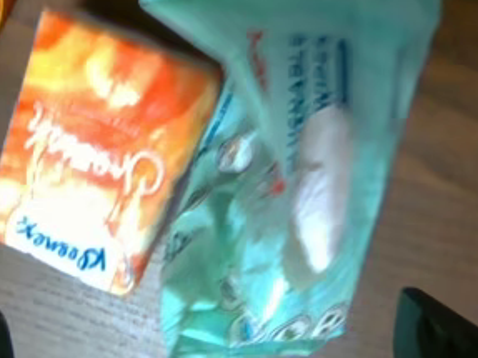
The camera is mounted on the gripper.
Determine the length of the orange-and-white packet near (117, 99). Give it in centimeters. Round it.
7 centimeters
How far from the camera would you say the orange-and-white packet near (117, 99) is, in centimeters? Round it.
15 centimeters
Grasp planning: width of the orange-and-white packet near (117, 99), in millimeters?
50 millimeters
